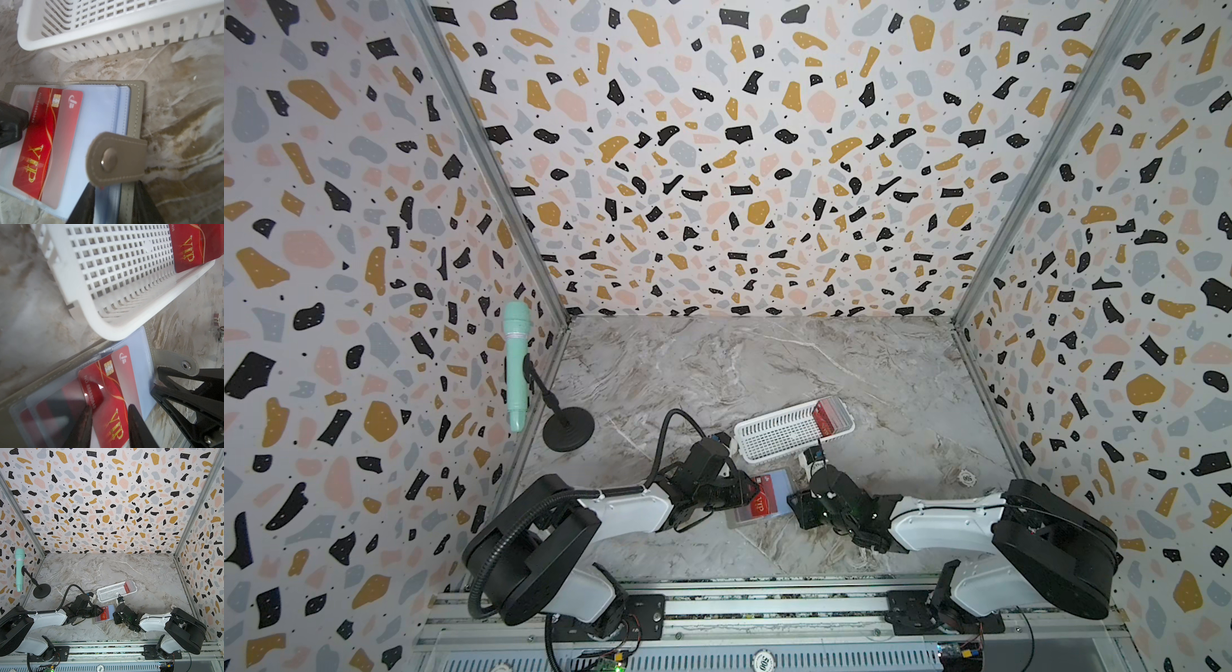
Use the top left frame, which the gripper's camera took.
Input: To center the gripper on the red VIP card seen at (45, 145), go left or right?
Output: left
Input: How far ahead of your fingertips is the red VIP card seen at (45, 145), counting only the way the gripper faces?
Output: 3.2 centimeters
